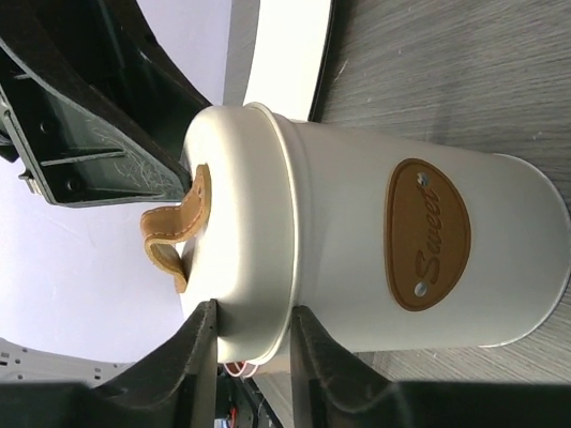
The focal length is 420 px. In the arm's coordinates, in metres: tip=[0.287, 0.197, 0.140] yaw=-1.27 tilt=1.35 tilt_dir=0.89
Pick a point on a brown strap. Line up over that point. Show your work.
Brown strap: at (165, 225)
Spot straight below the gripper: (533, 306)
Error right in the picture: about -0.016 m
Error up in the picture: about 0.031 m
Picture right, in the arm's axes = (cos(yaw), sin(yaw)) = (cos(-1.27), sin(-1.27)) = (0.296, -0.955)
Picture up, in the arm's axes = (-sin(yaw), cos(yaw)) = (0.955, 0.296)
Move = error right * picture right + error up * picture up = -0.016 * (0.296, -0.955) + 0.031 * (0.955, 0.296) = (0.025, 0.024) m
Target = tip + move = (0.287, 0.197) + (0.025, 0.024) = (0.312, 0.221) m
Length of the move = sqrt(0.025^2 + 0.024^2) = 0.035 m
Lined up before the move (within 0.02 m)? 0.035 >= 0.02, so no
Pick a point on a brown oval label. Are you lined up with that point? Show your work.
Brown oval label: at (426, 218)
Spot straight below the gripper: (533, 306)
Error right in the picture: about 0.023 m, after correcting for the viewing angle (in raw pixels, the point is left of the landing spot)
Error up in the picture: about 0.034 m
Picture right, in the arm's axes = (cos(yaw), sin(yaw)) = (cos(-1.27), sin(-1.27)) = (0.296, -0.955)
Picture up, in the arm's axes = (-sin(yaw), cos(yaw)) = (0.955, 0.296)
Move = error right * picture right + error up * picture up = 0.023 * (0.296, -0.955) + 0.034 * (0.955, 0.296) = (0.039, -0.012) m
Target = tip + move = (0.287, 0.197) + (0.039, -0.012) = (0.326, 0.185) m
Length of the move = sqrt(0.039^2 + (-0.012)^2) = 0.041 m
Lined up (within 0.02 m)? 0.041 >= 0.02, so no
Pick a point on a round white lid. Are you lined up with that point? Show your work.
Round white lid: at (241, 261)
Spot straight below the gripper: (533, 306)
Error right in the picture: about 0.019 m, after correcting for the viewing angle (in raw pixels, the point is left of the landing spot)
Error up in the picture: about 0.016 m
Picture right, in the arm's axes = (cos(yaw), sin(yaw)) = (cos(-1.27), sin(-1.27)) = (0.296, -0.955)
Picture up, in the arm's axes = (-sin(yaw), cos(yaw)) = (0.955, 0.296)
Move = error right * picture right + error up * picture up = 0.019 * (0.296, -0.955) + 0.016 * (0.955, 0.296) = (0.021, -0.013) m
Target = tip + move = (0.287, 0.197) + (0.021, -0.013) = (0.308, 0.184) m
Length of the move = sqrt(0.021^2 + (-0.013)^2) = 0.025 m
Lined up (within 0.02 m)? 0.025 >= 0.02, so no
